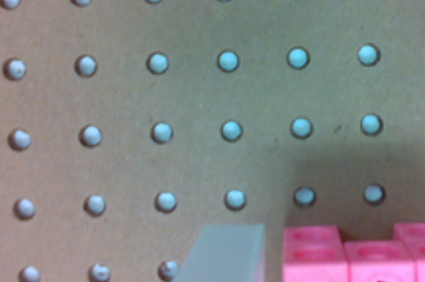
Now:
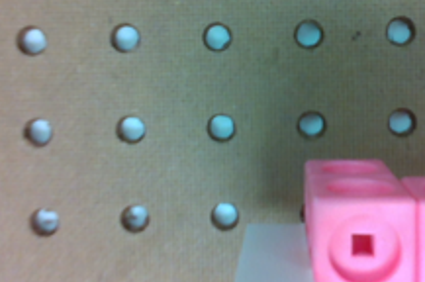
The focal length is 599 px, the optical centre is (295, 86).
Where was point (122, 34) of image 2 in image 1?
[158, 129]
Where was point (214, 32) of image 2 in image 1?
[229, 126]
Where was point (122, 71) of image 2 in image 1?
[159, 158]
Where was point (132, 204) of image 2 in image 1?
[166, 260]
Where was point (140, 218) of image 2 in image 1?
[172, 270]
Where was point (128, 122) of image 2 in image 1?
[163, 196]
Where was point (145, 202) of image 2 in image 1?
[177, 258]
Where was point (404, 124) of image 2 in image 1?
[376, 195]
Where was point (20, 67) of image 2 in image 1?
[81, 157]
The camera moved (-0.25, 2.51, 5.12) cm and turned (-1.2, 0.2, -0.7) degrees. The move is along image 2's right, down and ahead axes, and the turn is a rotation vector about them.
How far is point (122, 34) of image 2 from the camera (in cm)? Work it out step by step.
Match in image 1: (158, 129)
Lens distortion: small
Without the rotation = (158, 129) rotated by (1.2, -0.2, 0.7) degrees = (156, 115)
Shift in y = 115 - 34 = 81 px
Pixels from centre = 115 - 86 = 29 px
Depth = (focal length · move down - pixels from centre · move ahead) / shift = (599 · 2.51 - 29 · 5.12) / 81 = (1503.49 - 148.48) / 81 = 1355.01 / 81 = 16.7 cm
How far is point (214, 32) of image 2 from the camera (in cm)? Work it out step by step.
Match in image 1: (229, 126)
Lens distortion: small
Without the rotation = (229, 126) rotated by (1.2, -0.2, 0.7) degrees = (227, 113)
Shift in y = 113 - 32 = 81 px
Pixels from centre = 113 - 86 = 27 px
Depth = (focal length · move down - pixels from centre · move ahead) / shift = (599 · 2.51 - 27 · 5.12) / 81 = (1503.49 - 138.24) / 81 = 1365.25 / 81 = 16.9 cm
